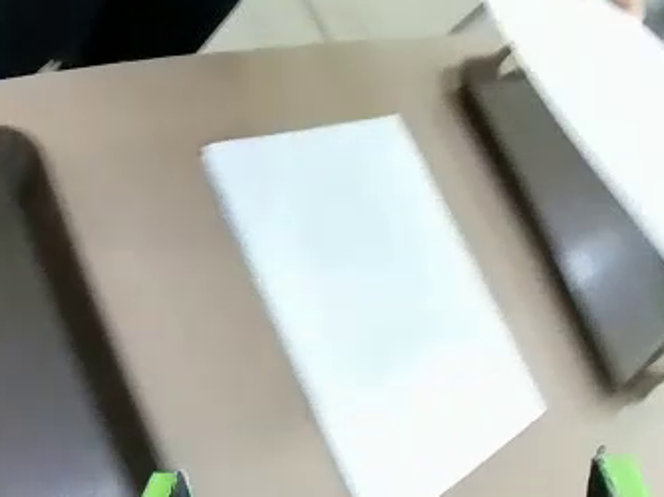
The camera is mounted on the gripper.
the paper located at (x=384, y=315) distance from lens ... 55 cm
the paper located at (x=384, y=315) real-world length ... 30 cm
